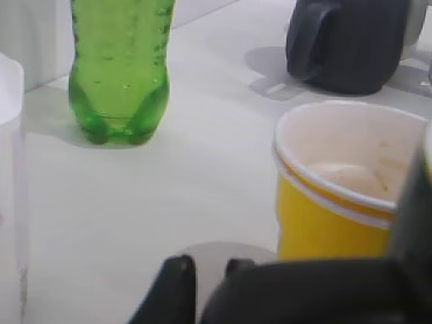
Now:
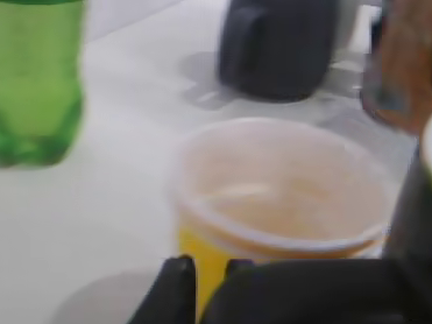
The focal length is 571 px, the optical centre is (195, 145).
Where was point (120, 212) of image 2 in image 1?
[203, 190]
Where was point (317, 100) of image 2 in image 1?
[386, 95]
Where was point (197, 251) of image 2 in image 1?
[301, 213]
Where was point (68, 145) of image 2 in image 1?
[152, 127]
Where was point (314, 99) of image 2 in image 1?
[383, 94]
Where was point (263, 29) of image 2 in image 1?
[335, 24]
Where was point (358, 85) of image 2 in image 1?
[425, 82]
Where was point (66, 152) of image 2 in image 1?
[151, 134]
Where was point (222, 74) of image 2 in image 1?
[292, 66]
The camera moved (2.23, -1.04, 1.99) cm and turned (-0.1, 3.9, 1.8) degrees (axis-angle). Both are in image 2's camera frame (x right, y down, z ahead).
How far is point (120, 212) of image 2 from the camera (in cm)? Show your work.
In image 1: (203, 190)
Lens distortion: small
With the camera's turn undone = (203, 190) rotated by (0.1, -3.9, -1.8) degrees = (166, 189)
Disparity in x = 166 - 120 = 46 px
Pixels from centre = 166 - 195 = -29 px
Depth = (focal length * move right - pixels from centre * move ahead) / disparity = (571 * 2.23 - (-29) * 1.99) / 46 = (1273.33 - (-57.71)) / 46 = 1331.04 / 46 = 28.9 cm
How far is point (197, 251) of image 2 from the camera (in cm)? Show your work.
In image 1: (301, 213)
Lens distortion: small
With the camera's turn undone = (301, 213) rotated by (0.1, -3.9, -1.8) degrees = (263, 209)
Disparity in x = 263 - 197 = 66 px
Pixels from centre = 263 - 195 = 68 px
Depth = (focal length * move right - pixels from centre * move ahead) / disparity = (571 * 2.23 - 68 * 1.99) / 66 = (1273.33 - 135.32) / 66 = 1138.01 / 66 = 17.2 cm
